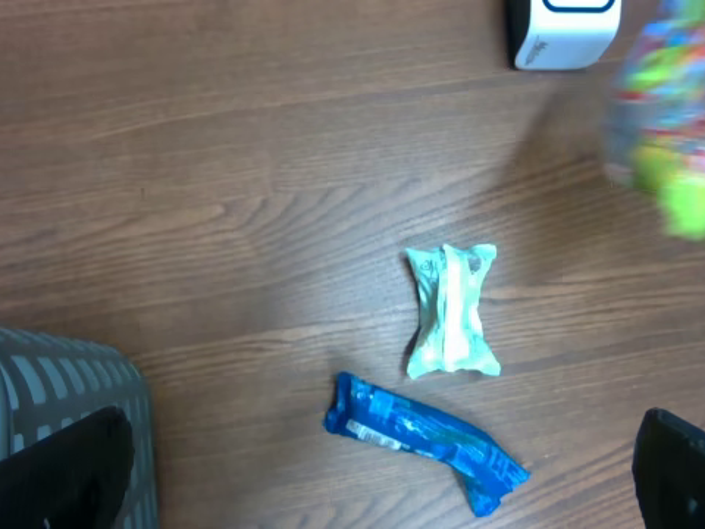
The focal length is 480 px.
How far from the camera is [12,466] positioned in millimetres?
71

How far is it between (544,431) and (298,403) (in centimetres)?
23.2

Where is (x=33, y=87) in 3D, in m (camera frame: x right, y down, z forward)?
(-0.299, -0.166, 0.459)

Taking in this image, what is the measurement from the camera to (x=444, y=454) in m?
0.389

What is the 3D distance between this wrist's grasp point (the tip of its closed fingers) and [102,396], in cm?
25.4

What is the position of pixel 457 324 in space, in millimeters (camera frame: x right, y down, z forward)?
(90, 51, 405)

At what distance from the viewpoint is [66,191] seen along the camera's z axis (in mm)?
447

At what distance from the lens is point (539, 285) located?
459 millimetres

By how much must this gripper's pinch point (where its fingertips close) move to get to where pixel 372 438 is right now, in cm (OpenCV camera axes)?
(1.3, 11.3, 30.5)

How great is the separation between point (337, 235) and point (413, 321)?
0.354 feet

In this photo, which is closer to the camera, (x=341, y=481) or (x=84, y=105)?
(x=341, y=481)

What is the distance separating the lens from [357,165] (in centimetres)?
46.5

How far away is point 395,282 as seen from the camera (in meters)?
0.451

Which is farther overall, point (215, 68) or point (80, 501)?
point (215, 68)

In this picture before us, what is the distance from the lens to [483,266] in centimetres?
42.0

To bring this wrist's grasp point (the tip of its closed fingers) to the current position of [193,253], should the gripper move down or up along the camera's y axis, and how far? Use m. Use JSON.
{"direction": "up", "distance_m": 0.044}

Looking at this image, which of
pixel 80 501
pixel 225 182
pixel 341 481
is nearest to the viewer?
pixel 80 501

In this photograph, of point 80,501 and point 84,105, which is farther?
point 84,105

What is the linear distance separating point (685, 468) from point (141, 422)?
1.224 feet

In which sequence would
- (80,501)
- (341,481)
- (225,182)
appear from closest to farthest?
(80,501)
(341,481)
(225,182)

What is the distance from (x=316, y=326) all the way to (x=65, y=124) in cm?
30.1

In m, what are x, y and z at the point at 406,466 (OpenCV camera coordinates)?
(0.049, 0.184, 0.430)

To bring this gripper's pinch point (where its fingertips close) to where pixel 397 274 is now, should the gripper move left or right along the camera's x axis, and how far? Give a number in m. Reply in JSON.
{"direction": "right", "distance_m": 0.039}

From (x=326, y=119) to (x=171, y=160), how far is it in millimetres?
152

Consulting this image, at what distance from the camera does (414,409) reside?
40.4 centimetres

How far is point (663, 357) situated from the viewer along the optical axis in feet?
1.495

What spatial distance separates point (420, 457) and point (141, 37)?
480 millimetres
